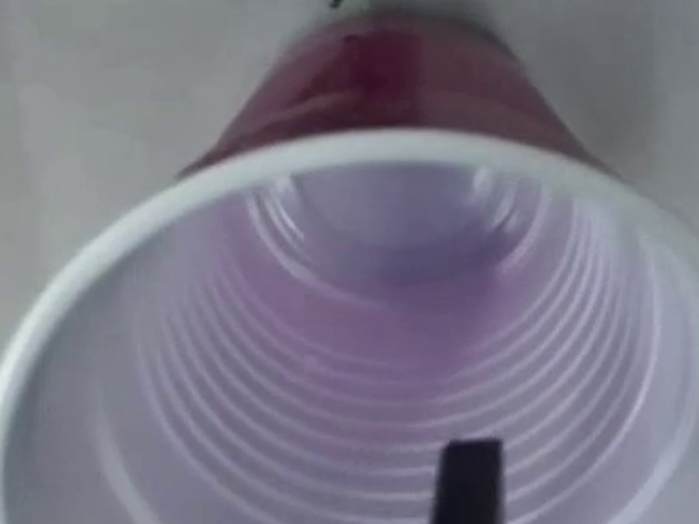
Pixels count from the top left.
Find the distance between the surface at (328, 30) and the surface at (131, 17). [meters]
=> The distance is about 0.035 m.
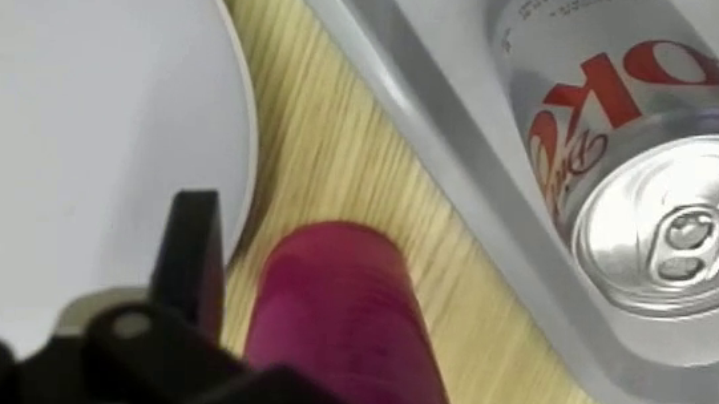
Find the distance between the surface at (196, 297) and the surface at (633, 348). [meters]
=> The distance is about 0.305 m.
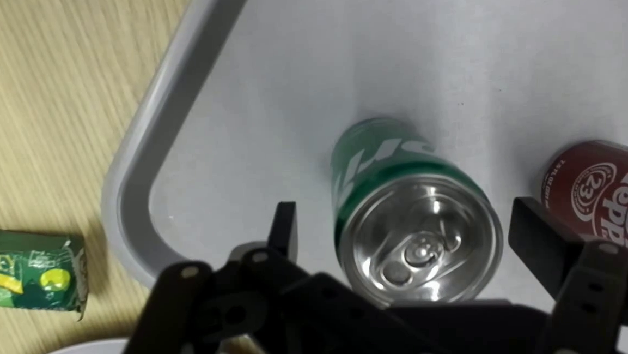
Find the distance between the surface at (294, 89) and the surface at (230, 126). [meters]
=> The distance is about 0.042 m.
